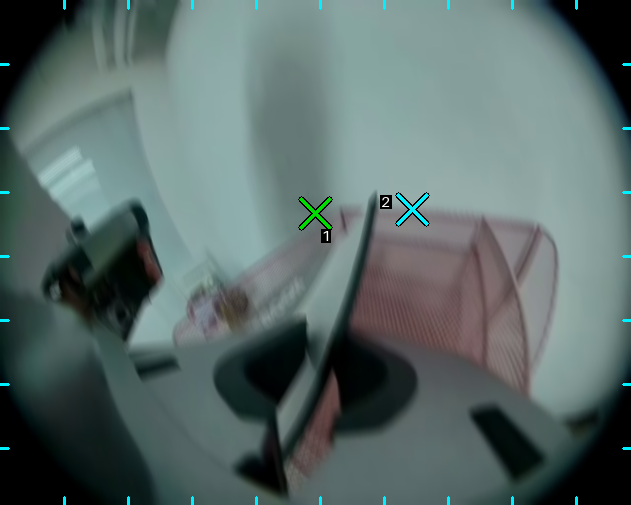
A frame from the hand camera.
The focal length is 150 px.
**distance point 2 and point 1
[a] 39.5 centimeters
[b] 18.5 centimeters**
[b]

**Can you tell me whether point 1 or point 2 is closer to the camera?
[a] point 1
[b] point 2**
[b]

